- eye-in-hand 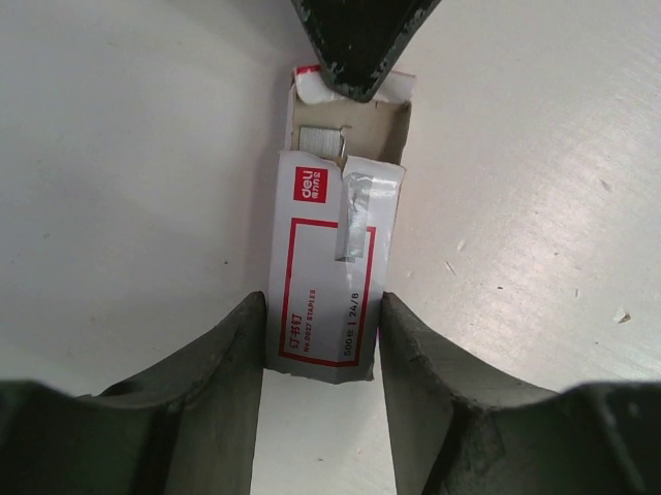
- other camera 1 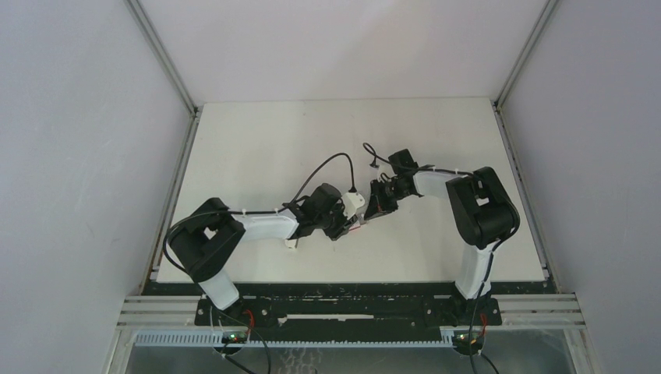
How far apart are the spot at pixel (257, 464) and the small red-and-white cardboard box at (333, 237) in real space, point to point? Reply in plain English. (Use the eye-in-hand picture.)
I'd say 9.2 cm.
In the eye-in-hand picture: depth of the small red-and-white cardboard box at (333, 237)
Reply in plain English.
Somewhere near 13.1 cm.
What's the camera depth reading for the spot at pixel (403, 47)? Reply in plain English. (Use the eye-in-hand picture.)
Estimated at 11.8 cm.
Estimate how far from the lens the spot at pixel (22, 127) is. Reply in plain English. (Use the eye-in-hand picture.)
Its depth is about 14.8 cm.
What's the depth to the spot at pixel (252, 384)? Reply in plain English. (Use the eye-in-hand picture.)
The camera is 10.9 cm from the spot at pixel (252, 384).
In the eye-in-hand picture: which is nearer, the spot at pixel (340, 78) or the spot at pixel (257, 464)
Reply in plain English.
That would be the spot at pixel (340, 78).
